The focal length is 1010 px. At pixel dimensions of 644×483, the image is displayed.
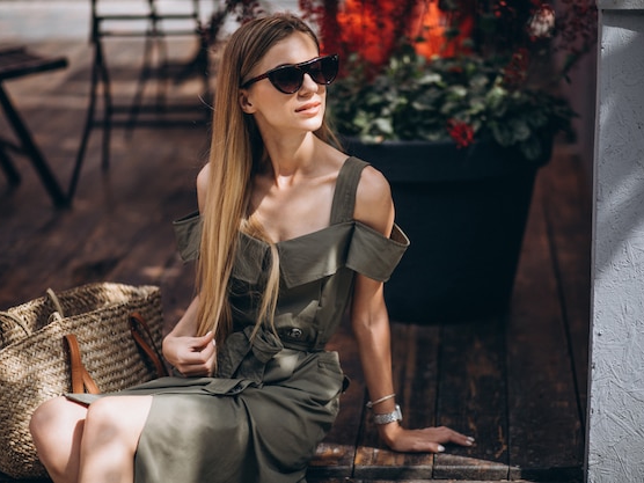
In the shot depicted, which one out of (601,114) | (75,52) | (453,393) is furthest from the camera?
(75,52)

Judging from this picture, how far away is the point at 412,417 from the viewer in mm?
2866

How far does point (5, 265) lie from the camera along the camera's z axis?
4160 millimetres

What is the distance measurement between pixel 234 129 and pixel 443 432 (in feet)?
3.18

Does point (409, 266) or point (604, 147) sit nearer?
point (604, 147)

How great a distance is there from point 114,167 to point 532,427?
329 centimetres

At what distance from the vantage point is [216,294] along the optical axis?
2.39 metres

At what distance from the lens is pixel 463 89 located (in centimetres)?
323

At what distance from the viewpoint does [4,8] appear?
9588 mm

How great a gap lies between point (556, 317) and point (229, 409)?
1580 mm

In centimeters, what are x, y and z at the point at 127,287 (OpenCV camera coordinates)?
(-54, 13, 282)

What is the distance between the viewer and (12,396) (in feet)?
7.93

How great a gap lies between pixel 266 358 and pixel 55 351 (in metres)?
0.52

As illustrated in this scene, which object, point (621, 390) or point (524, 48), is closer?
point (621, 390)

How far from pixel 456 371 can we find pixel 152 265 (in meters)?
1.50

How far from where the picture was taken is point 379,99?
3237mm

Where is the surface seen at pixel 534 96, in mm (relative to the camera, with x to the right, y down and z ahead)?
(689, -469, 3260)

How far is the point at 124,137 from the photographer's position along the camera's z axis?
592 centimetres

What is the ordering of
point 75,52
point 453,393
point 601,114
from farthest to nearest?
1. point 75,52
2. point 453,393
3. point 601,114

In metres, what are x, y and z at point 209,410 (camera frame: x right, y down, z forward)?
(-0.25, 0.38, 2.24)

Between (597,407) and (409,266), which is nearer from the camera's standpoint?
(597,407)

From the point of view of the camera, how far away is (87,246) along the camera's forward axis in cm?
434

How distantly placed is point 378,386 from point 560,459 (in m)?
0.50
